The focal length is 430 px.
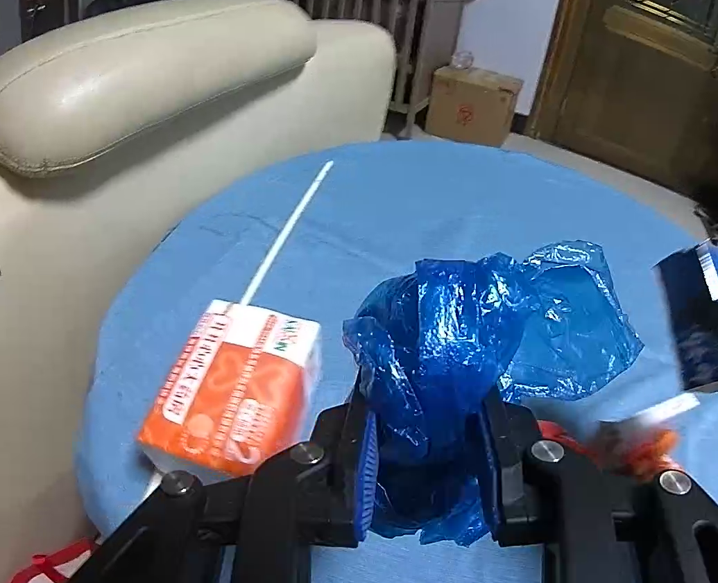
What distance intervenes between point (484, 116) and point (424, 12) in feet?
2.205

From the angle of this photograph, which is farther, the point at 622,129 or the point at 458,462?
the point at 622,129

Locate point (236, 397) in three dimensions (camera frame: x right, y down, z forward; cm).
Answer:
(-7.7, 6.6, 25.3)

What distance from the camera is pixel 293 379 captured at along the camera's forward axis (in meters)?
0.278

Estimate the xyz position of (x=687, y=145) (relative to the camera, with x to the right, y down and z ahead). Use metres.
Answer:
(2.071, -0.918, 2.002)

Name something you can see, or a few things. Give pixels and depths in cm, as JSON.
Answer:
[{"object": "cardboard box", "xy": [472, 102], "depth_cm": 208.2}, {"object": "wooden door", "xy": [705, 15], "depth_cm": 145.3}, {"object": "long white stick", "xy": [286, 232], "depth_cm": 49.4}, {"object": "crumpled blue plastic bag", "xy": [476, 335], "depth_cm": 9.5}, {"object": "round desk", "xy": [462, 197], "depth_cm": 58.5}, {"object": "cream leather sofa", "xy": [137, 77], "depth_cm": 36.8}]

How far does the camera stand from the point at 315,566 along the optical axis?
242 millimetres

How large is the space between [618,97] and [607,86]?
0.332 feet

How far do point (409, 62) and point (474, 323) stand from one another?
2.163 metres

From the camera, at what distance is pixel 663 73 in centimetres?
183.4

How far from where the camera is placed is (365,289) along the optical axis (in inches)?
17.13

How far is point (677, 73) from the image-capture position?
5.838 ft

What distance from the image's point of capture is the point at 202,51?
0.436 meters

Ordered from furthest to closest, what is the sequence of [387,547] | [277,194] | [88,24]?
1. [277,194]
2. [88,24]
3. [387,547]

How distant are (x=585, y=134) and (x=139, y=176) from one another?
106.60 inches

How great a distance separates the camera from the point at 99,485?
25.9 centimetres

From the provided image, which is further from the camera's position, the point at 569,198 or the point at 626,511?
the point at 569,198

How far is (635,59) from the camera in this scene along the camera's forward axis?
187.7cm
